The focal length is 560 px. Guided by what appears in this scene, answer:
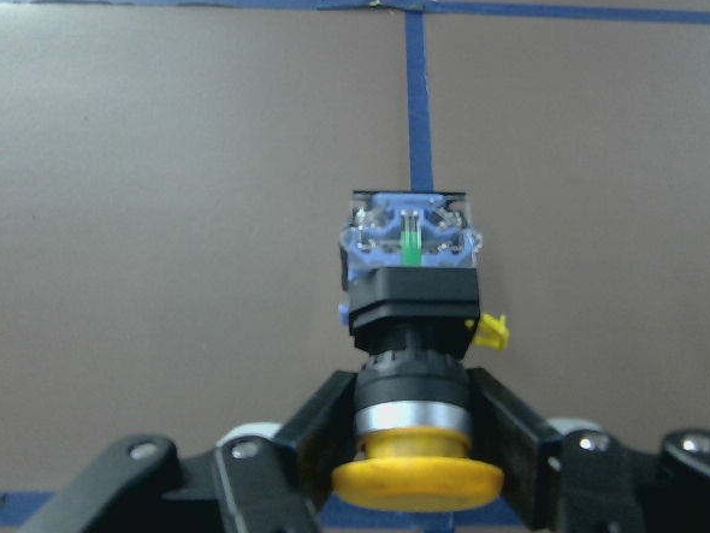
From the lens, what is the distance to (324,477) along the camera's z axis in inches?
4.02

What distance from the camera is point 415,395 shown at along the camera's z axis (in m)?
0.125

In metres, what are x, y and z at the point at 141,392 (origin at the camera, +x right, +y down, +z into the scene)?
(-0.073, 0.043, 0.195)

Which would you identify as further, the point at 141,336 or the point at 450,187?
the point at 450,187

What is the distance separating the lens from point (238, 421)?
0.191m

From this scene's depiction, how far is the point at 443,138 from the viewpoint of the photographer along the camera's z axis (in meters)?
0.249

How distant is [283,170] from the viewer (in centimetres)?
23.9

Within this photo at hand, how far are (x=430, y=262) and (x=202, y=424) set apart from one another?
100 mm

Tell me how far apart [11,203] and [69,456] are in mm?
107

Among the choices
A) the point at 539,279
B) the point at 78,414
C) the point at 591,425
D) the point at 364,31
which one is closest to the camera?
the point at 591,425

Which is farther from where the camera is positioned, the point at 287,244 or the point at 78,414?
the point at 287,244

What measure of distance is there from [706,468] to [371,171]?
17.2cm

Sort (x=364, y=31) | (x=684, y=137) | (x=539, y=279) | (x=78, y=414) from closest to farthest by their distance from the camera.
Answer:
(x=78, y=414) < (x=539, y=279) < (x=684, y=137) < (x=364, y=31)

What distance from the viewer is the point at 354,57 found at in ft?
0.889

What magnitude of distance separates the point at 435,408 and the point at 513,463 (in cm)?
2.0

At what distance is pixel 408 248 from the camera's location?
5.62 inches

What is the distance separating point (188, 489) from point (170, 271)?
12.9cm

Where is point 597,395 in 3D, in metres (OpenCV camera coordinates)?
(0.086, 0.046, 0.198)

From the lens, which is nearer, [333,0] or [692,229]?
[692,229]

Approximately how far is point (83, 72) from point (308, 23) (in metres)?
0.109

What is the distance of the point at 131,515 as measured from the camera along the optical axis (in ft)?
0.301

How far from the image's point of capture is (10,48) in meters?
0.268

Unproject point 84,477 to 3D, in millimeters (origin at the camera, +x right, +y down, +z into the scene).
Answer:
(-45, 35, 95)
